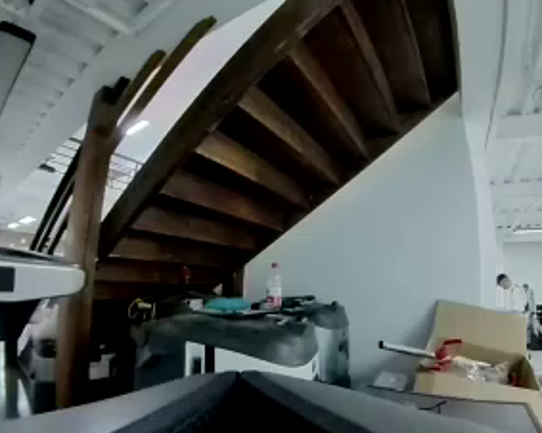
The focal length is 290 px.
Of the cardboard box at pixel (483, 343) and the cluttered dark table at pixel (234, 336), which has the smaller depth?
the cluttered dark table
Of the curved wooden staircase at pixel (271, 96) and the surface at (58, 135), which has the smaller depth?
the curved wooden staircase at pixel (271, 96)
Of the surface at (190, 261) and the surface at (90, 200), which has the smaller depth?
the surface at (90, 200)
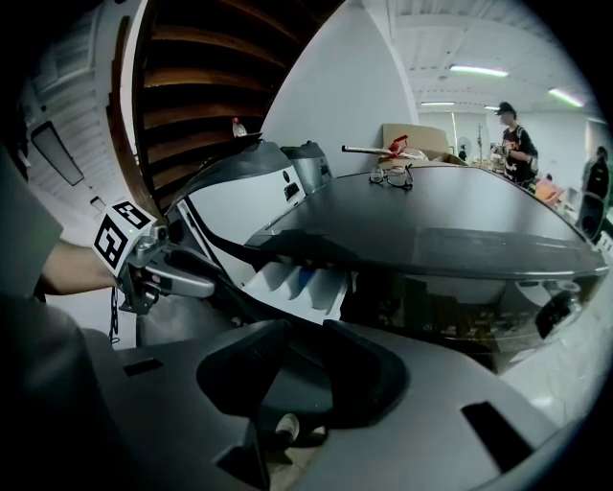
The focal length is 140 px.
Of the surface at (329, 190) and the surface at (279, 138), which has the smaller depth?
the surface at (329, 190)
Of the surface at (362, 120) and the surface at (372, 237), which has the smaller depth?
the surface at (372, 237)
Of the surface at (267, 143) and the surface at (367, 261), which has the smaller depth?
the surface at (367, 261)
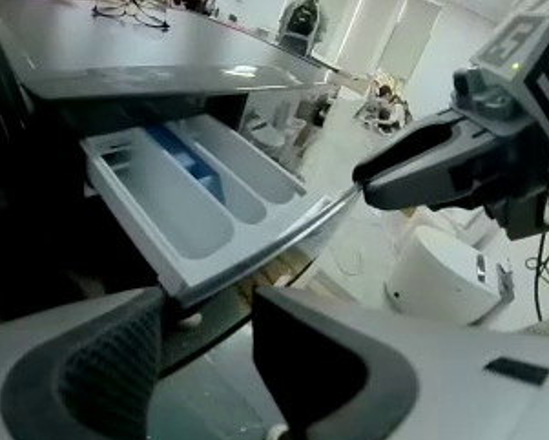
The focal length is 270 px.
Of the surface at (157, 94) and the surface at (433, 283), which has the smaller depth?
the surface at (157, 94)
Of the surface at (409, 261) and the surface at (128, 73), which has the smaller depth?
the surface at (128, 73)
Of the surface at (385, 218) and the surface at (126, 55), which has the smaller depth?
the surface at (126, 55)
